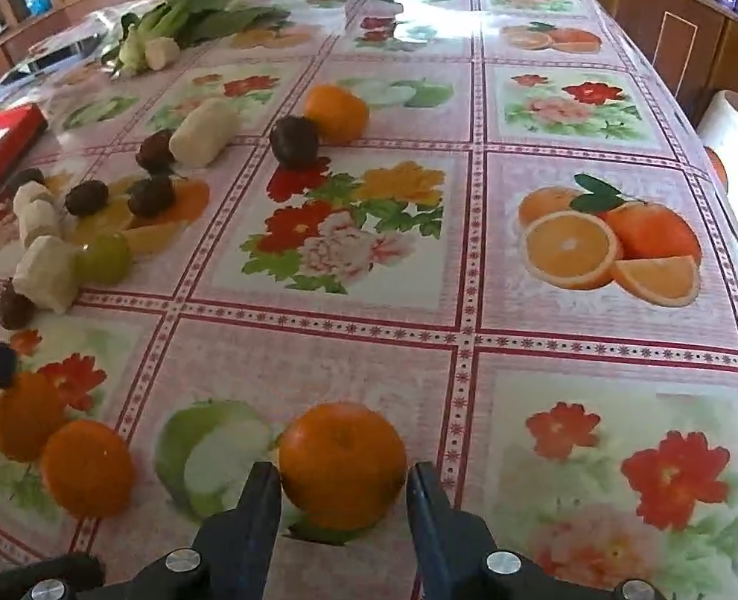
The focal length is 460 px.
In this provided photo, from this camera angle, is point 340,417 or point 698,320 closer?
point 340,417

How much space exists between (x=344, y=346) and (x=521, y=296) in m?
0.070

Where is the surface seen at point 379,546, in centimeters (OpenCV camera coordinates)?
(0.4, 7.3, 12.2)

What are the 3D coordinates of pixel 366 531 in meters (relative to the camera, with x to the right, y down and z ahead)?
(0.000, 0.069, 0.125)

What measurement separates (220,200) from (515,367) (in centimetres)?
16.4

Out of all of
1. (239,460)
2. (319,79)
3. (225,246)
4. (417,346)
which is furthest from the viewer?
(319,79)

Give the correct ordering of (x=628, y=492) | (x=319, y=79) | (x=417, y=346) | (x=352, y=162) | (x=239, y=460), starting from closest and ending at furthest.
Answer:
(x=628, y=492)
(x=239, y=460)
(x=417, y=346)
(x=352, y=162)
(x=319, y=79)

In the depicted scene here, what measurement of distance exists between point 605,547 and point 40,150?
43.9cm

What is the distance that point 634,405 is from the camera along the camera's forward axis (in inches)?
5.33

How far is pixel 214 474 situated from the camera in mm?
140

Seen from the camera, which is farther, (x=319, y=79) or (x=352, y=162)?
(x=319, y=79)

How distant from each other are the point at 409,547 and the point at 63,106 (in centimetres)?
46.2

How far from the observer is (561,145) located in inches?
8.87

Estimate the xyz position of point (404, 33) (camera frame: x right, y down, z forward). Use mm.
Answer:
(34, -231, 347)

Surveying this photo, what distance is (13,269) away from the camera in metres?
0.212

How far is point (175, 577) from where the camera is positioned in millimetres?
64

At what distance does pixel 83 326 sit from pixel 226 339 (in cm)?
7.7

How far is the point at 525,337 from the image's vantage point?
159 mm

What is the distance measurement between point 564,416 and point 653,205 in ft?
0.408

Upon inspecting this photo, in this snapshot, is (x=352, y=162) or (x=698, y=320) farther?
(x=352, y=162)

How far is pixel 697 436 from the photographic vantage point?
0.123m

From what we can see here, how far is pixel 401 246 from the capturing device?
0.636ft

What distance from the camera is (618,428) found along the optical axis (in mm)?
132
